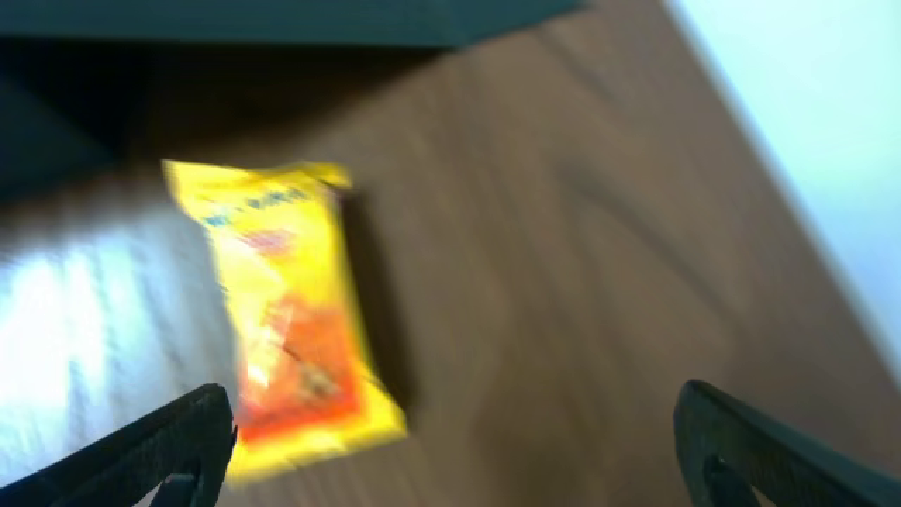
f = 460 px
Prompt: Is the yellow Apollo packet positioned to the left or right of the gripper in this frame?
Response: Left.

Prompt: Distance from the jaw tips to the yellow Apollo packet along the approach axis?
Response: 5.4 centimeters.

